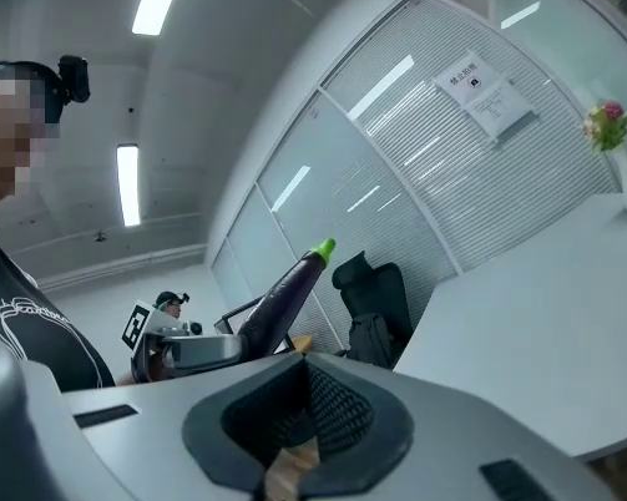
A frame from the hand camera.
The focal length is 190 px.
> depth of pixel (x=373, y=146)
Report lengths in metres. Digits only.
1.12
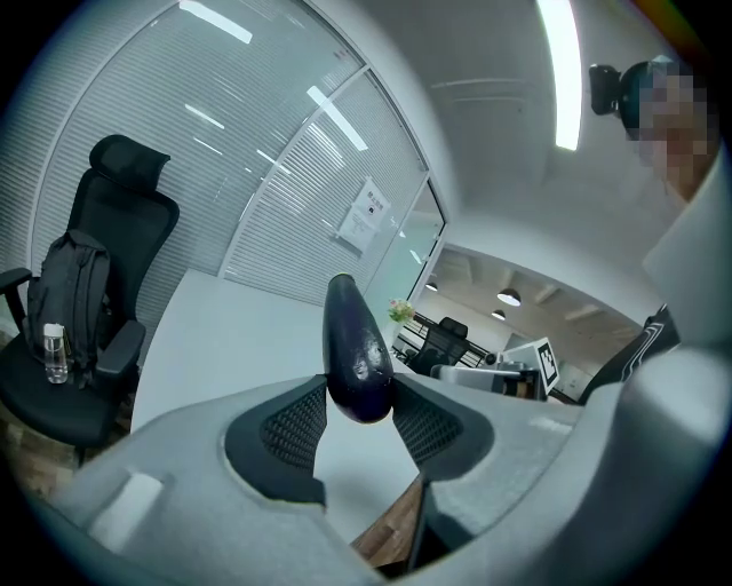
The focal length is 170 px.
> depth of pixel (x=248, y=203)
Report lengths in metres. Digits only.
0.71
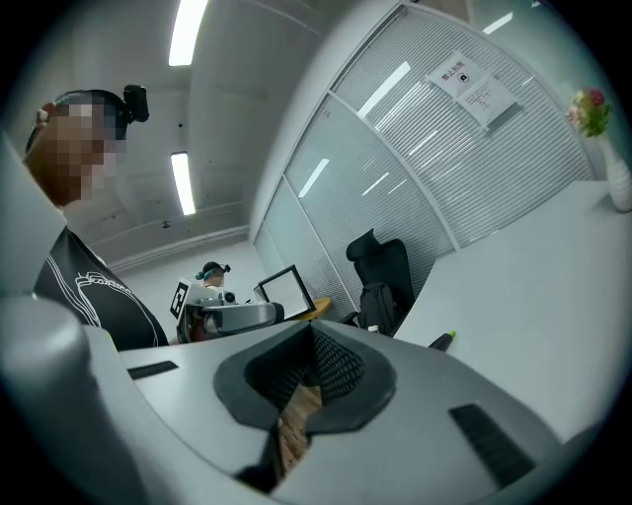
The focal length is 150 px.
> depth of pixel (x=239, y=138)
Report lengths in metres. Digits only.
2.17
